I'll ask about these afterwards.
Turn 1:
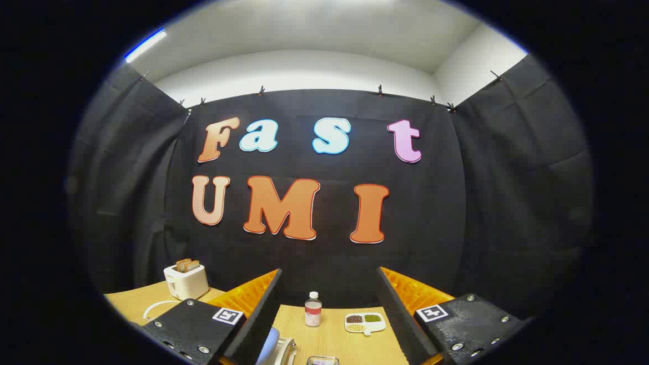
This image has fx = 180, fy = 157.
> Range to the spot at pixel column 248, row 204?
About 79.1 centimetres
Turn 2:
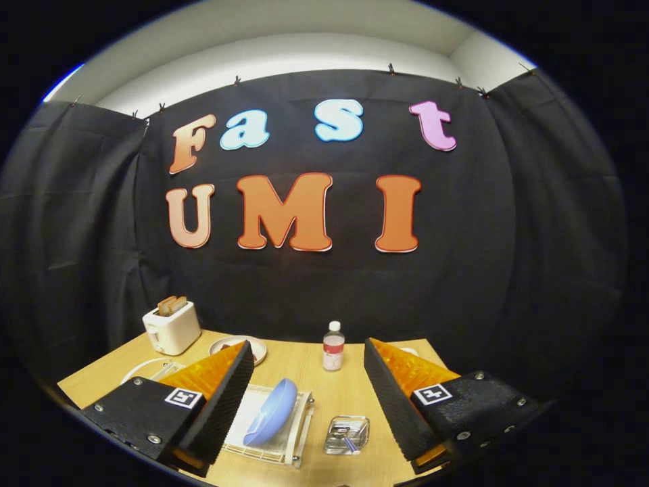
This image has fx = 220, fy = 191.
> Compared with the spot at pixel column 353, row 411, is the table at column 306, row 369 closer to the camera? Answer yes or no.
No
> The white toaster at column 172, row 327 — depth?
About 51.5 centimetres
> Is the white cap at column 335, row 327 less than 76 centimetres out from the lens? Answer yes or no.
Yes
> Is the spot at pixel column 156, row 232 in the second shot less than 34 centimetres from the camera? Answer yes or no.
No
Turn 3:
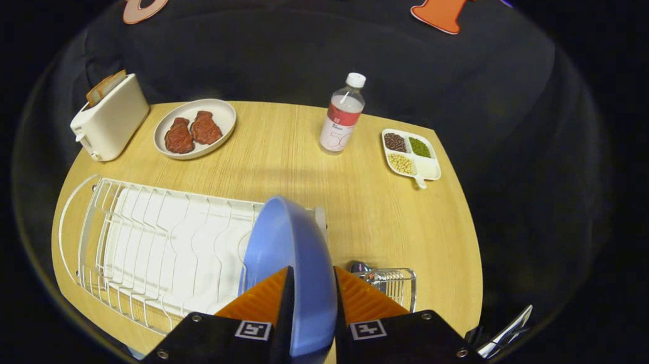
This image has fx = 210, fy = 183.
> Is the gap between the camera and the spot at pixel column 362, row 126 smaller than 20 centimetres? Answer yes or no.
No
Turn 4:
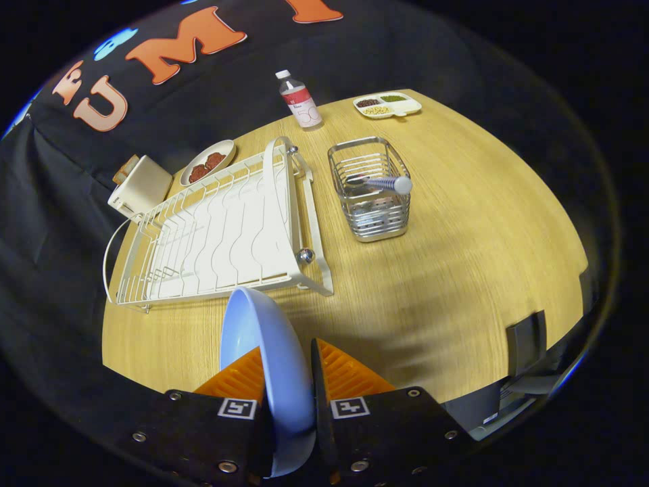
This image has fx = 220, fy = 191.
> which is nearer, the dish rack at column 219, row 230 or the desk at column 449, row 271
The desk
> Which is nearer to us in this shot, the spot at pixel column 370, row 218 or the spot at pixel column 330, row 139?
The spot at pixel column 370, row 218
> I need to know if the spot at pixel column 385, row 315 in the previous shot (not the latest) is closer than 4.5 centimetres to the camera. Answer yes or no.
No
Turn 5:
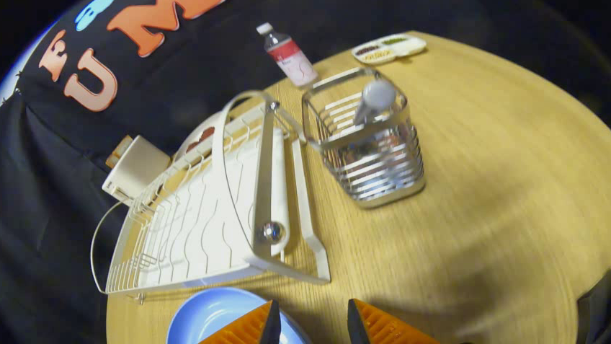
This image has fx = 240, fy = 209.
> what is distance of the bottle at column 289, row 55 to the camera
About 39.9 centimetres
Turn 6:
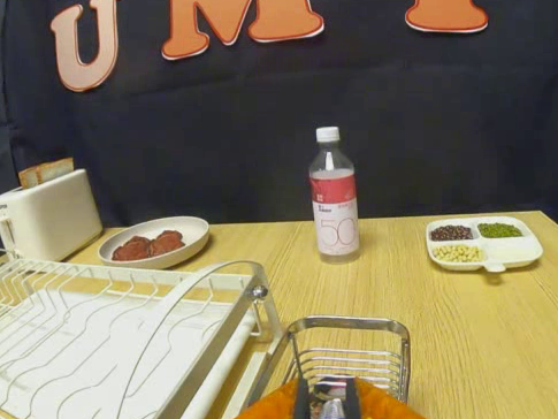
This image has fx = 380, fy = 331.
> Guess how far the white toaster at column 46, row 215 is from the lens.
About 57.9 centimetres
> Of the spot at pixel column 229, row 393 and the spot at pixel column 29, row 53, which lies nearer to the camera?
The spot at pixel column 229, row 393
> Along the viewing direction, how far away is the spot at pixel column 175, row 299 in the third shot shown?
About 19.7 centimetres
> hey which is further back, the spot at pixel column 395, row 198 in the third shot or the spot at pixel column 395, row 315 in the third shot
The spot at pixel column 395, row 198 in the third shot
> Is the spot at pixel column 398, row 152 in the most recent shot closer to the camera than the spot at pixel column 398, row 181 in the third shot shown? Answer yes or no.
No
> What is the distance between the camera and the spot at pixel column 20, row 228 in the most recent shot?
About 53.9 centimetres
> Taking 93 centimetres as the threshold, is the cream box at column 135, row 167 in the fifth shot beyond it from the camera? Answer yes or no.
No
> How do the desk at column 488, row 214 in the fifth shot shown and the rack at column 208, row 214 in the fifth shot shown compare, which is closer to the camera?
The desk
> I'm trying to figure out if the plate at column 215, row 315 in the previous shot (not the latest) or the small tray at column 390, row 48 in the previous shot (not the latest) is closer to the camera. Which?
The plate
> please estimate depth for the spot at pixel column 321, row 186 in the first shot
About 79.4 centimetres
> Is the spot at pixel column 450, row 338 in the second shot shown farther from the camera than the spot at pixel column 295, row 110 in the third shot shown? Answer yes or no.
Yes
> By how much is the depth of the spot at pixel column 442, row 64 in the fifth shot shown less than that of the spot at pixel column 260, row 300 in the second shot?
47.3 centimetres
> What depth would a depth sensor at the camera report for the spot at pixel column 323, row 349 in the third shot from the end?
About 12.4 centimetres
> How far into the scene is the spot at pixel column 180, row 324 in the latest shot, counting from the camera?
About 37.2 centimetres
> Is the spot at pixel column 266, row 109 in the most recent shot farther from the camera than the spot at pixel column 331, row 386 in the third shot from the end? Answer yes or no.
Yes
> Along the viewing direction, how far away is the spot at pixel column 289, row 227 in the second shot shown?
About 74.1 centimetres
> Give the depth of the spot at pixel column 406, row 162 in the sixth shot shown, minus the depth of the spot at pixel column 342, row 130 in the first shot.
-23.0 centimetres
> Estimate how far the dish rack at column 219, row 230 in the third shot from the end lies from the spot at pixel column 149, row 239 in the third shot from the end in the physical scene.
About 28.4 centimetres
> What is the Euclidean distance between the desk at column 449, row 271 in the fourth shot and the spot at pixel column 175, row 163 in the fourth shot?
About 95.4 centimetres
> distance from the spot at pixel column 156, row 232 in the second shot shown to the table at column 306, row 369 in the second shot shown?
About 92.0 centimetres
